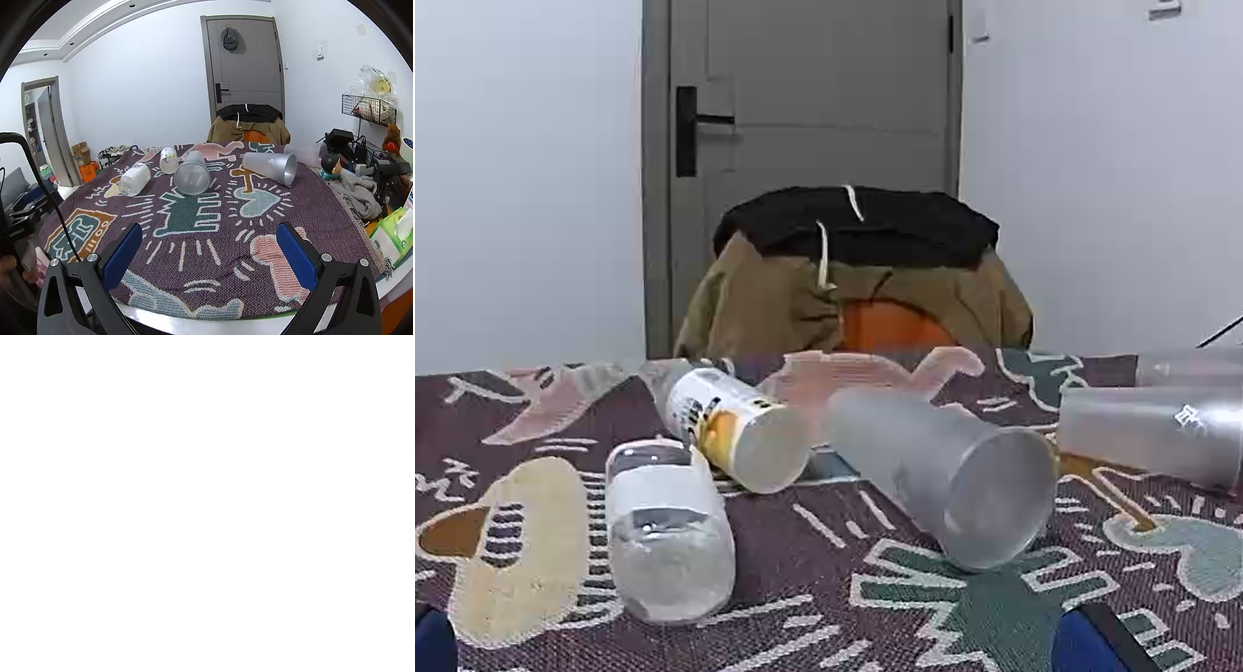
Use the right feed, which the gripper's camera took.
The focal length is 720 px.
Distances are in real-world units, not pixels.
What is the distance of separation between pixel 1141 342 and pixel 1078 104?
1.777ft

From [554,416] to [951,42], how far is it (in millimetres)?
1740

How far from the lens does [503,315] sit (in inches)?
67.46

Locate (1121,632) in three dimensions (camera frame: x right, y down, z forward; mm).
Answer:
(46, 44, 96)

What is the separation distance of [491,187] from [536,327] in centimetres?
38.9

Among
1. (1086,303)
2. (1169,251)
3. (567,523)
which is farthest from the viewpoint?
(1086,303)

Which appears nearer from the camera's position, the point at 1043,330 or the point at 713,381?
the point at 713,381

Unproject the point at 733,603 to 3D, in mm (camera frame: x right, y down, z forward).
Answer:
(-48, 139, 352)

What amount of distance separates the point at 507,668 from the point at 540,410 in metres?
0.313

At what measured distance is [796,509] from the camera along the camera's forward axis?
45.9 centimetres

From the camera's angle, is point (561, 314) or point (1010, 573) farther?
point (561, 314)

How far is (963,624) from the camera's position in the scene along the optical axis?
13.49 inches

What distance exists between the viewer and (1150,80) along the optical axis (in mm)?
1241

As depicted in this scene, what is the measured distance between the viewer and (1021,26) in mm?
1637

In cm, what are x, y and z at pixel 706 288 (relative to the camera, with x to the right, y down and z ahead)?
(-20.9, -8.2, 121.0)

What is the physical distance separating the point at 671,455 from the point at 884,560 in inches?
5.40

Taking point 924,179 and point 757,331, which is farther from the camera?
point 924,179

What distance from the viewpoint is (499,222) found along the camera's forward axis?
1.658 m

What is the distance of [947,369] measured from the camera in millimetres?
688

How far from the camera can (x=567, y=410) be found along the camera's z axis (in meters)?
0.569

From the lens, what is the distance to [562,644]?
0.301 meters

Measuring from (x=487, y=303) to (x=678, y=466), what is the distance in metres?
1.551

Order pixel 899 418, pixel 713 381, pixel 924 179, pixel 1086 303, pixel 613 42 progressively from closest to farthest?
pixel 899 418
pixel 713 381
pixel 1086 303
pixel 613 42
pixel 924 179
